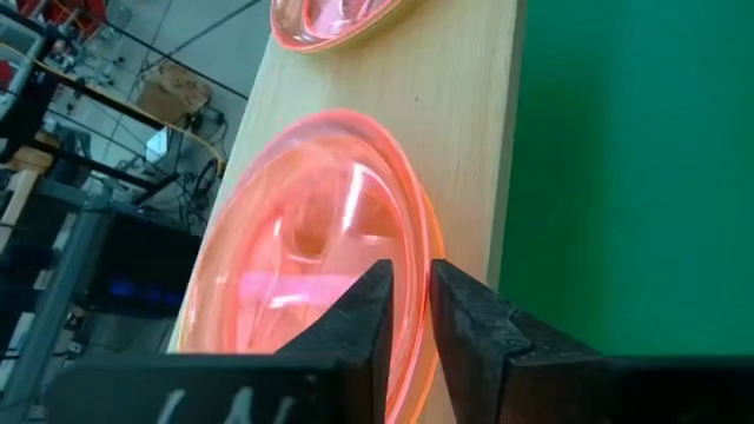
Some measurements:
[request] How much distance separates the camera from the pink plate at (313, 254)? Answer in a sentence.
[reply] From the look of it, the pink plate at (313, 254) is 17.5 centimetres from the camera.
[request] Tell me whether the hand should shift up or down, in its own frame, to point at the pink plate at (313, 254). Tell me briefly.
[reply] Go down.
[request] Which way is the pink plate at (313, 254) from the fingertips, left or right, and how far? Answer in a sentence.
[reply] The horizontal offset in the image from the tool tip to the pink plate at (313, 254) is 4.1 centimetres left.
